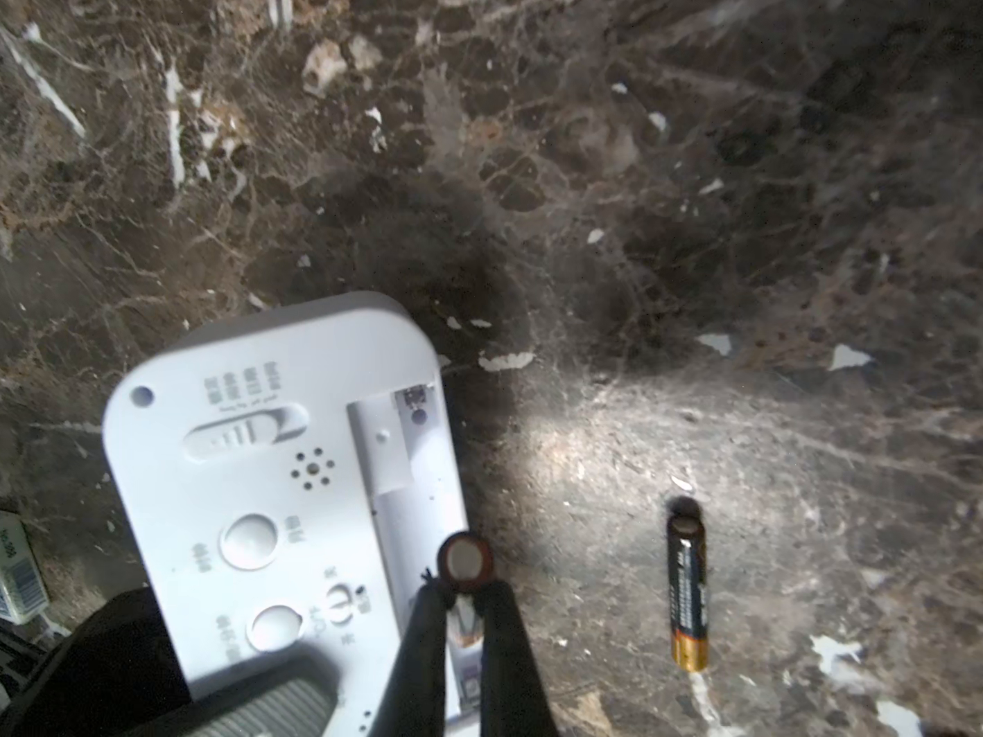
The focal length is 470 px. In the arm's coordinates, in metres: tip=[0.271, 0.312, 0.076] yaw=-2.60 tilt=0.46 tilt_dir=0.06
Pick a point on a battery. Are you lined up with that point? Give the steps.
Battery: at (467, 562)
Going straight down, the gripper lands at: (540, 454)
Gap right in the image ≈ 0.003 m
Gap up in the image ≈ 0.012 m, ignoring height (the point only appears below the landing spot because of the viewpoint)
Image right, in the arm's axes = (cos(yaw), sin(yaw)) = (cos(-2.60), sin(-2.60)) = (-0.857, -0.516)
Image up, in the arm's axes = (-sin(yaw), cos(yaw)) = (0.516, -0.857)
Move = gap right × image right + gap up × image up = 0.003 × (-0.857, -0.516) + 0.012 × (0.516, -0.857) = (0.004, -0.012) m
New position = tip + move = (0.271, 0.312) + (0.004, -0.012) = (0.275, 0.300) m
Length of the move = √(0.004² + (-0.012)²) = 0.013 m
Lined up (within 0.02 m)? 0.013 < 0.02, so yes
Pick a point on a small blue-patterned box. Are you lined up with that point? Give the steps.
Small blue-patterned box: at (6, 572)
Going straight down, the gripper lands at: (540, 454)
Gap right in the image ≈ -0.334 m
Gap up in the image ≈ -0.141 m
Image right, in the arm's axes = (cos(yaw), sin(yaw)) = (cos(-2.60), sin(-2.60)) = (-0.857, -0.516)
Image up, in the arm's axes = (-sin(yaw), cos(yaw)) = (0.516, -0.857)
Move = gap right × image right + gap up × image up = -0.334 × (-0.857, -0.516) + (-0.141) × (0.516, -0.857) = (0.213, 0.293) m
New position = tip + move = (0.271, 0.312) + (0.213, 0.293) = (0.484, 0.605) m
Length of the move = √(0.213² + 0.293²) = 0.362 m
Lined up (within 0.02 m)? 0.362 ≥ 0.02, so no
